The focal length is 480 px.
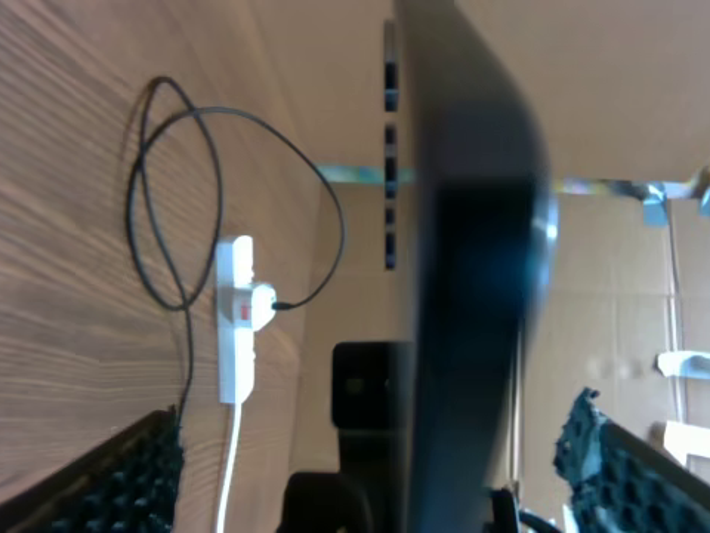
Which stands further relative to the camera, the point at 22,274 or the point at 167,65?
the point at 167,65

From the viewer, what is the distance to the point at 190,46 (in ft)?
1.52

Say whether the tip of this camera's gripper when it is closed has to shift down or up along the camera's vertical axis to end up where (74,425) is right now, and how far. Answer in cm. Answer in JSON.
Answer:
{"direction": "down", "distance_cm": 7.7}

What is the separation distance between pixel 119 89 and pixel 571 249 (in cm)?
90.0

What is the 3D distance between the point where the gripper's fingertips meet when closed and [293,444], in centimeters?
92.5

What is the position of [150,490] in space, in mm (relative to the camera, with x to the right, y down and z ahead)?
(-38, 41, 88)

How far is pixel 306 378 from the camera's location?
0.99 metres

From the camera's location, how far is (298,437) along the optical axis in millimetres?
958

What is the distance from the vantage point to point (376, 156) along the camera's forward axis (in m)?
0.99

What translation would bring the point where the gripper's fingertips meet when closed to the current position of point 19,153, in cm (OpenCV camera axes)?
(-19.3, -9.9, 18.1)

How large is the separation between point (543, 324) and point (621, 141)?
372 millimetres

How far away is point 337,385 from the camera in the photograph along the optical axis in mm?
222

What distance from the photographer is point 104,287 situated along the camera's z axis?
357mm

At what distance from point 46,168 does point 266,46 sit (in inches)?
18.14

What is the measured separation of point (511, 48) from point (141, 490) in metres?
0.71

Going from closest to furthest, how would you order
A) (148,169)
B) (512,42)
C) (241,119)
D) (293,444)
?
(148,169) < (241,119) < (512,42) < (293,444)

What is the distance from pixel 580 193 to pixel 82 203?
975mm

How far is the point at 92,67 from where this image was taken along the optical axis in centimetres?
33.0

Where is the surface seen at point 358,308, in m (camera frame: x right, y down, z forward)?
(0.008, 0.089, 1.017)

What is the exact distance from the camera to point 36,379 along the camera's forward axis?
29.9cm

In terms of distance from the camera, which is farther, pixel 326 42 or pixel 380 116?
pixel 380 116

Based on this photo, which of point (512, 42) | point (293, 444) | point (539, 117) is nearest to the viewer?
point (512, 42)

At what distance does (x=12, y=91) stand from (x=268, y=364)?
0.57 m

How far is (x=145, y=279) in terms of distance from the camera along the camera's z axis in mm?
409

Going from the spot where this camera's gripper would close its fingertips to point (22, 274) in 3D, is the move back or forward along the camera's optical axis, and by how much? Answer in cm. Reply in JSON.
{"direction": "forward", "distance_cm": 18.8}

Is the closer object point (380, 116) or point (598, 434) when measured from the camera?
point (598, 434)

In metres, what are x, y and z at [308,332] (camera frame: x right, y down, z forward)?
(-0.097, 0.139, 1.015)
